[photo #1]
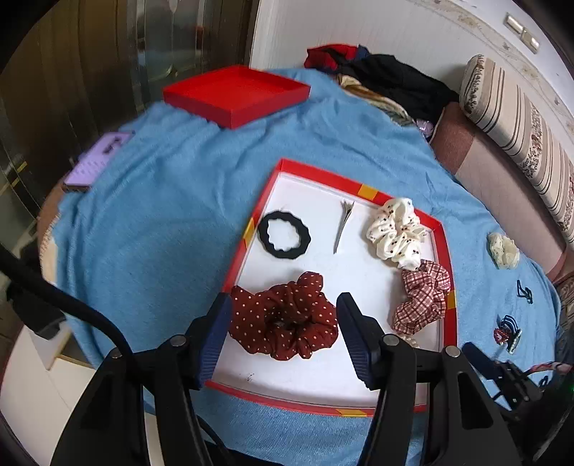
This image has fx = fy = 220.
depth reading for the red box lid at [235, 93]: 400 mm
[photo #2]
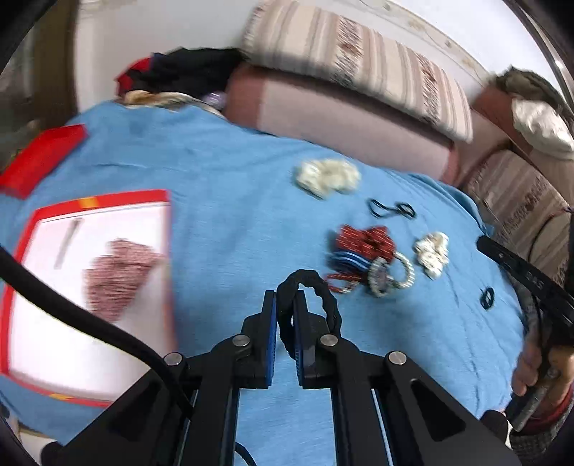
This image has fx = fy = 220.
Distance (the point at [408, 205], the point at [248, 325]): 473 mm
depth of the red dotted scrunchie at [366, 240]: 294 mm
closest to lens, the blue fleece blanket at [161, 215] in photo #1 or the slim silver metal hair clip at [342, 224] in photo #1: the blue fleece blanket
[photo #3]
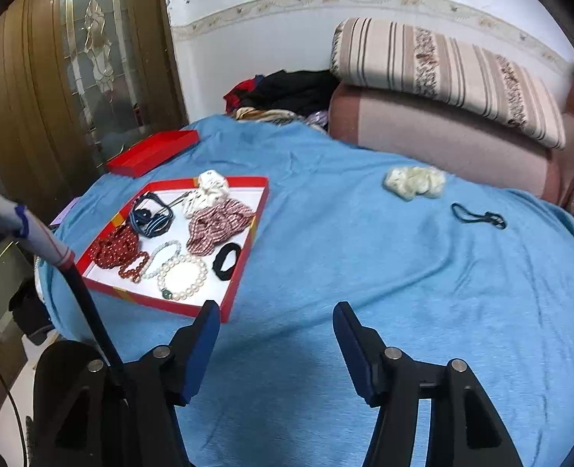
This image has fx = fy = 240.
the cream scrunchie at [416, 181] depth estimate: 386 mm
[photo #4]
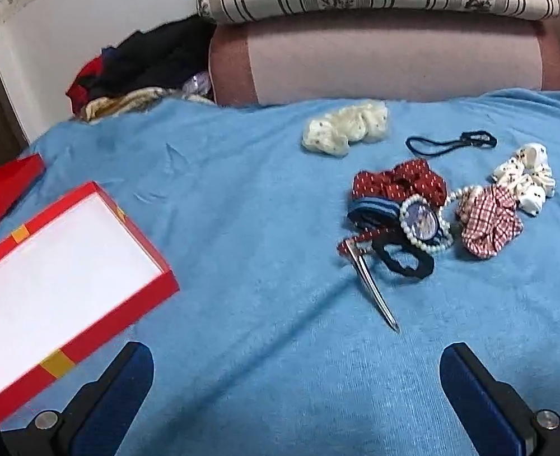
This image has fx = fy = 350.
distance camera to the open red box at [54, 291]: 312 mm
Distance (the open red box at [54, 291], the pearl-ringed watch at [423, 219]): 385 mm
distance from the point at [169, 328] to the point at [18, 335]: 183 mm
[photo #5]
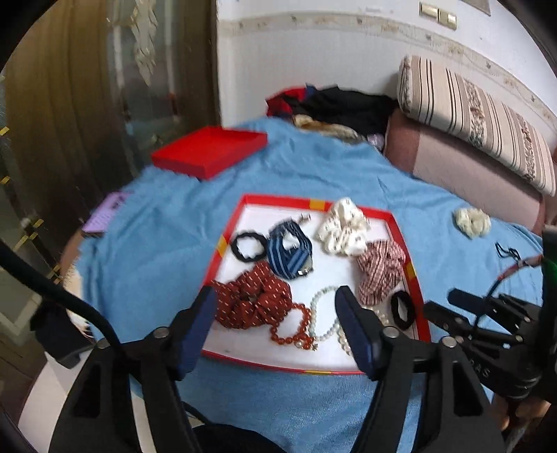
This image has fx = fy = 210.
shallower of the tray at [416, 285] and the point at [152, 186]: the tray at [416, 285]
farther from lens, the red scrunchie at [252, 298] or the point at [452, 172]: the point at [452, 172]
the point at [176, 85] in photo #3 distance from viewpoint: 971 mm
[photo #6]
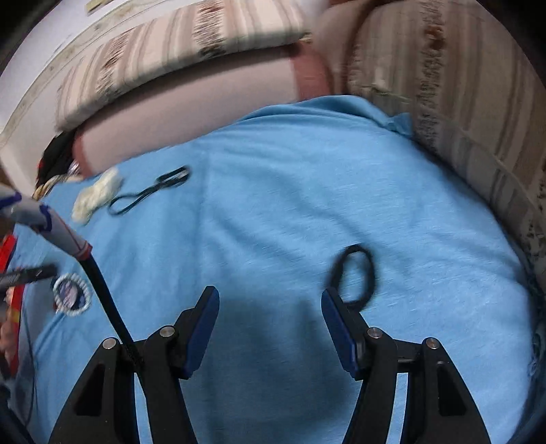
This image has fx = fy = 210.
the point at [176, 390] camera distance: 51 mm
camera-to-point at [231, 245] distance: 196 mm
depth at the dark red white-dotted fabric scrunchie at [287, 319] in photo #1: 157 mm
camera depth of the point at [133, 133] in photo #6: 410 mm
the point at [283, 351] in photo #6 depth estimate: 131 mm
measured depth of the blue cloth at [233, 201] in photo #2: 322 mm
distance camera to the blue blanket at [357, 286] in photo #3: 263 mm
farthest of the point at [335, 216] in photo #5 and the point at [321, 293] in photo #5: the point at [335, 216] in photo #5
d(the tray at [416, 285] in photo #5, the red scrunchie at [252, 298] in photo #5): 211 mm
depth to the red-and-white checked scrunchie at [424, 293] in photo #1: 189 mm
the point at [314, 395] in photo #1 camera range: 156 mm
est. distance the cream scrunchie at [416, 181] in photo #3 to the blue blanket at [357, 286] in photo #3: 254 mm
